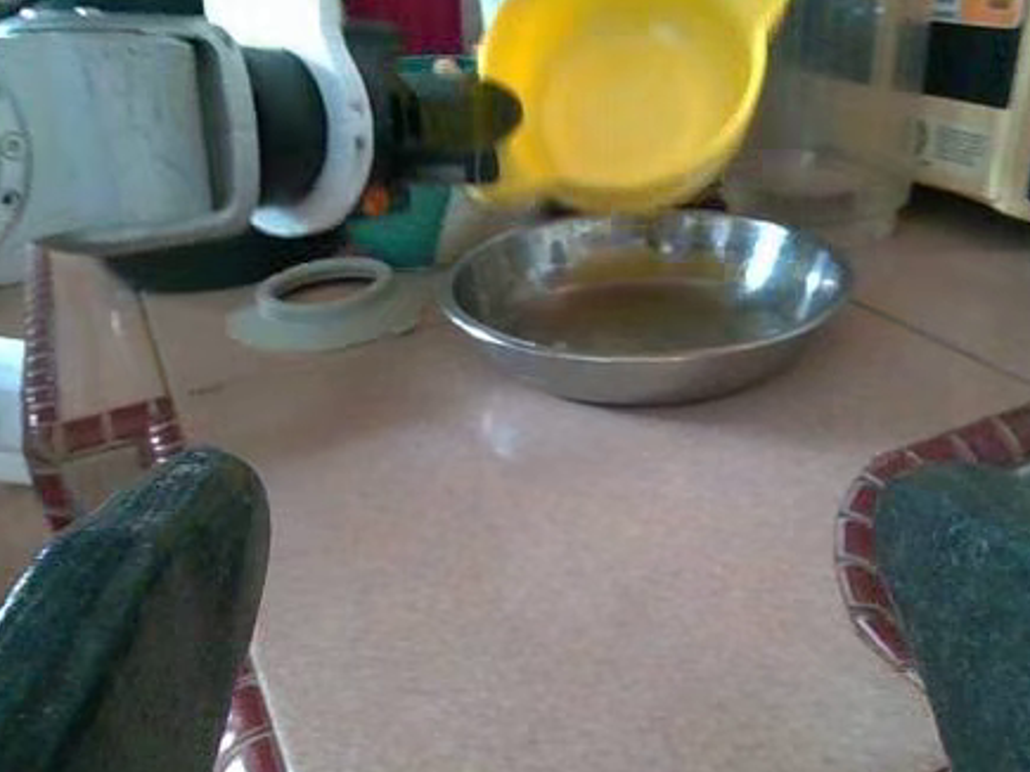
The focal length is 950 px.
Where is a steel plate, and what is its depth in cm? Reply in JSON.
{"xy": [654, 311], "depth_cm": 41.1}
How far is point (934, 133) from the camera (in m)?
0.44
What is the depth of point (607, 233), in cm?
43.5
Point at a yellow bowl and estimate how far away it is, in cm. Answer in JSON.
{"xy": [633, 65], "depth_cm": 40.7}
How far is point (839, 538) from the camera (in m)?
0.27
